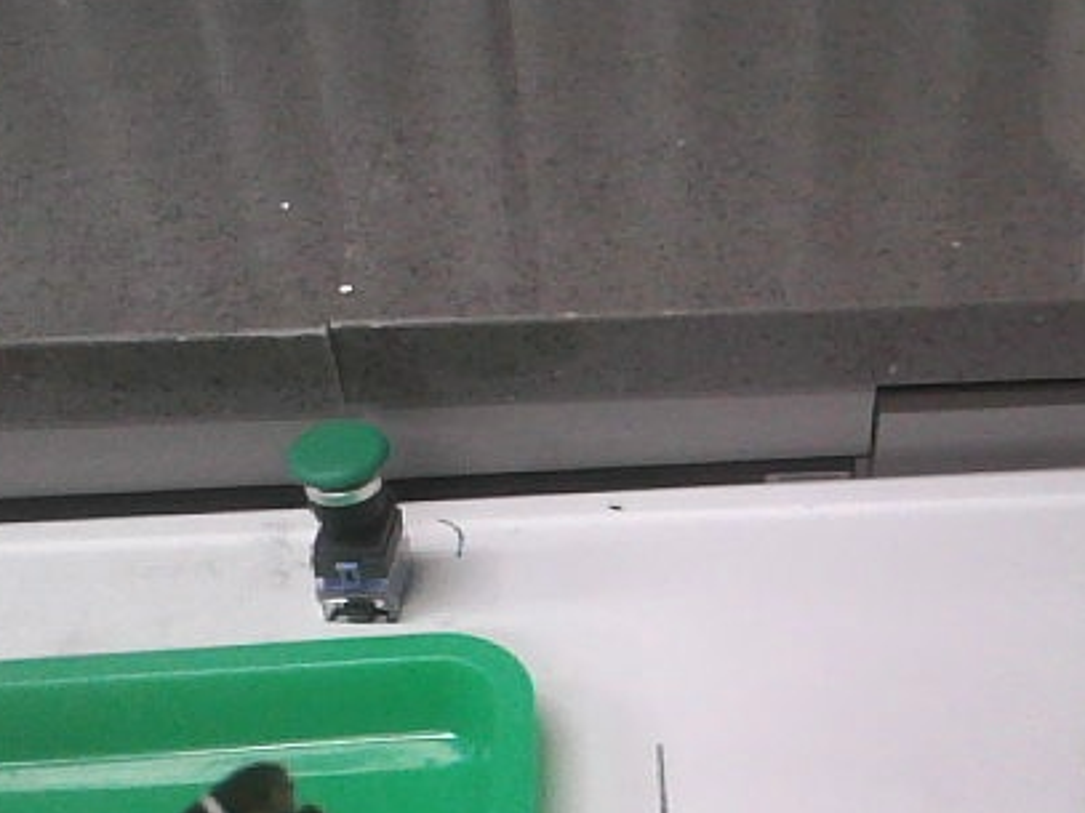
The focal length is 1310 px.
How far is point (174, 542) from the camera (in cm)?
57.2
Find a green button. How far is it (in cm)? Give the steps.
Location: (339, 454)
Opposite edges: (289, 455), (387, 455)
Span in pixels = 387 - 289 = 98 px
Real span ≈ 3.7 cm
Distance = focal length · real span / span in pixels = 1310 · 3.7 / 98 = 49.5 cm
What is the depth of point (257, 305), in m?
0.54
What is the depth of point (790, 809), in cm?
45.3
